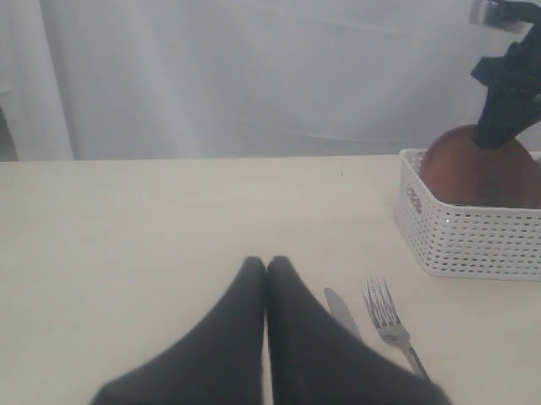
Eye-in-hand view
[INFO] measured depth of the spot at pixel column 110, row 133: 89.1 cm
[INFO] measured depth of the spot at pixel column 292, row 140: 93.0 cm
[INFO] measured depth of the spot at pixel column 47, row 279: 42.6 cm
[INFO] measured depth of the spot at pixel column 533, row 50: 36.9 cm
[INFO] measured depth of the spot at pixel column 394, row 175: 65.8 cm
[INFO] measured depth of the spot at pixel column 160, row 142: 90.3 cm
